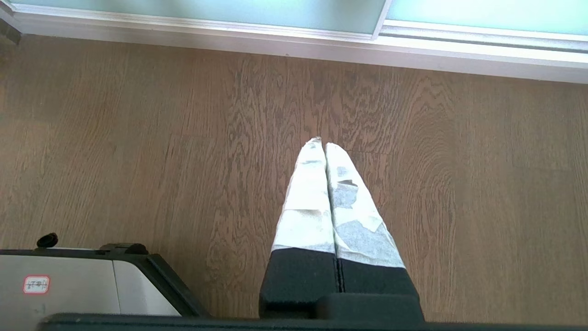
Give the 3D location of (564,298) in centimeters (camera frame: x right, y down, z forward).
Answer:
(55.6, 27.2, 61.0)

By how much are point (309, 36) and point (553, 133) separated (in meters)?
0.59

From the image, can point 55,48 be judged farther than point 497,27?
Yes

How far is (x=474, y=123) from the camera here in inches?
26.34

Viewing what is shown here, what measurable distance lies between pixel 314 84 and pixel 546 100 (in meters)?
0.54

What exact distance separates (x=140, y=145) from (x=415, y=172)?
60.8 centimetres

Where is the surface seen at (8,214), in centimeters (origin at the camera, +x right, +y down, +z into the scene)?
(-61.0, 10.2, 62.1)

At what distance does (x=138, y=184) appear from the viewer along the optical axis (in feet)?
2.09

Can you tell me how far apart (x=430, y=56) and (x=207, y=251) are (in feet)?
2.10

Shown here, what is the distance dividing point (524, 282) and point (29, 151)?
110.4cm

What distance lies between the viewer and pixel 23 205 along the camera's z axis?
0.63 metres

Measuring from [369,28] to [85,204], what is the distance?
69.9 centimetres

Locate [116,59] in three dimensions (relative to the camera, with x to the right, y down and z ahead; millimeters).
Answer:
(-427, -253, 696)

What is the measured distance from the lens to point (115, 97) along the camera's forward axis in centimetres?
67.7

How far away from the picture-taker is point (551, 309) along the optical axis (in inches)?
23.83

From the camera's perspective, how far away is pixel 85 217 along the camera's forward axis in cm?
62.2

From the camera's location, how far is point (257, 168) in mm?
645

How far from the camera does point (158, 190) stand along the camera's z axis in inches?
24.99

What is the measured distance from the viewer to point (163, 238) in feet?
2.02
